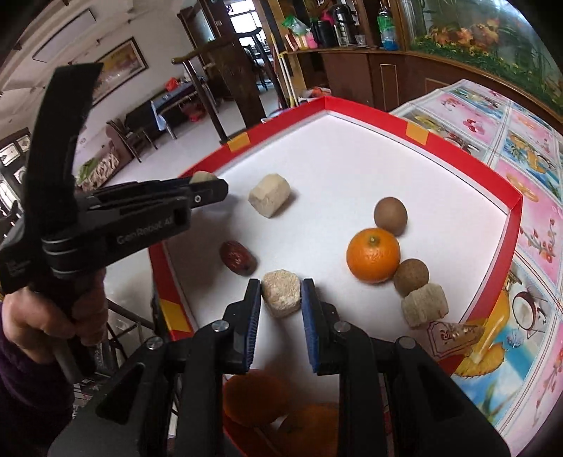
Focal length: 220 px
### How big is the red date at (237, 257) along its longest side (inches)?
1 in

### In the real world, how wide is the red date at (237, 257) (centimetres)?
2 cm

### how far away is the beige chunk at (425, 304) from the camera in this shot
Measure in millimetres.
85 mm

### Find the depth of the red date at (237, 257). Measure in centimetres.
14 cm

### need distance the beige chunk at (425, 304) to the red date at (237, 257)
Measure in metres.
0.12 m

